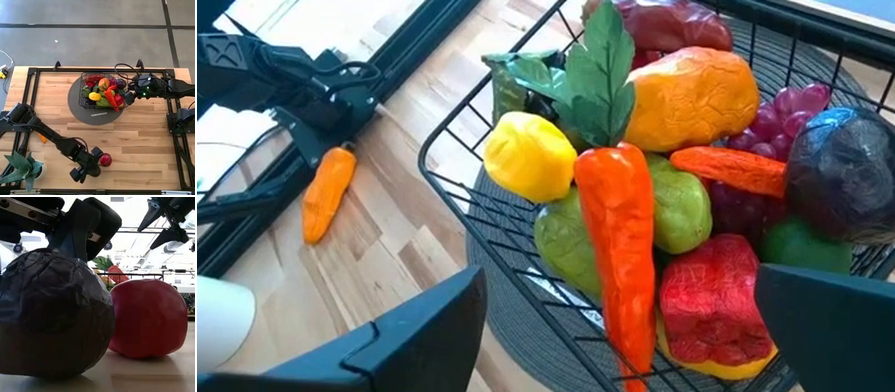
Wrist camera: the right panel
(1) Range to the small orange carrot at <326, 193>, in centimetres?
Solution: 51.7 centimetres from the camera.
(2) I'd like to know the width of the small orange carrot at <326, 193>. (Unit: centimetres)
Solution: Looks like 4.4 centimetres.
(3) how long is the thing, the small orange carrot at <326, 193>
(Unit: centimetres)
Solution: 12.7 centimetres end to end.
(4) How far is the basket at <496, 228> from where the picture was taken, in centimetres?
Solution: About 42.0 centimetres.
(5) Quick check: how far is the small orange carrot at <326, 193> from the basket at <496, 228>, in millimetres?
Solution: That's roughly 249 millimetres.
